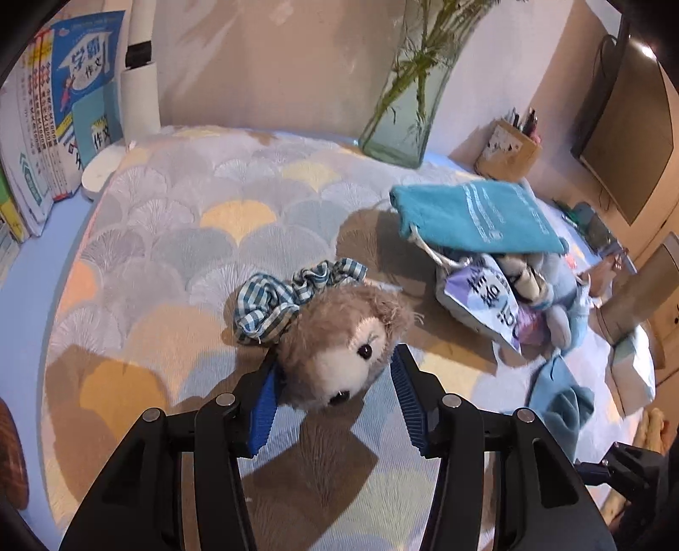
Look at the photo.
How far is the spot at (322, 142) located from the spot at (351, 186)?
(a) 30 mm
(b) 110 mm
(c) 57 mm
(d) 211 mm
b
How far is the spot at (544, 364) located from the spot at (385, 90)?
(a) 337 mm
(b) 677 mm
a
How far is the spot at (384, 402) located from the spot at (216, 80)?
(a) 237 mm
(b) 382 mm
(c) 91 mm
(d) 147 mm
b
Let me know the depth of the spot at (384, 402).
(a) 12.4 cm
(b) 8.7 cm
a
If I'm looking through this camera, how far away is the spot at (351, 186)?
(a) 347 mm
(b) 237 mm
b
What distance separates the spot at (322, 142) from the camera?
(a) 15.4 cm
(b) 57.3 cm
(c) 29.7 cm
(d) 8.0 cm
c
